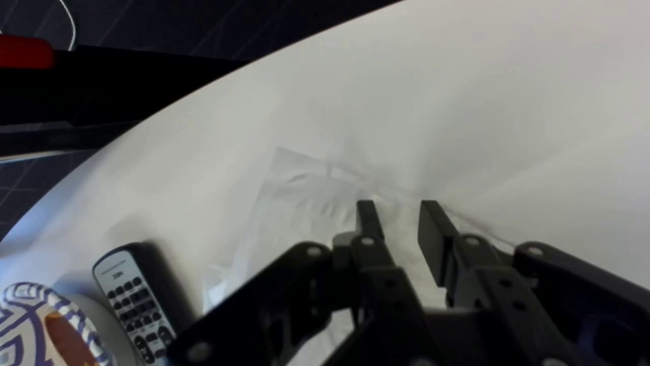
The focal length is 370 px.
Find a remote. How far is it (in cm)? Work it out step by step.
Location: (134, 278)
Endpoints: (119, 318), (176, 285)
Size in the image = sqrt((176 - 119)**2 + (318 - 285)**2) = 66 px
Physical size ~ 4.3 cm
Distance from the camera = focal length * physical size / size in the image = 370 * 4.3 / 66 = 24.1 cm
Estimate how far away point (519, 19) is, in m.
0.153
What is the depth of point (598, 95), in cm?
14.8
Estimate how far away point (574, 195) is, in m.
0.158
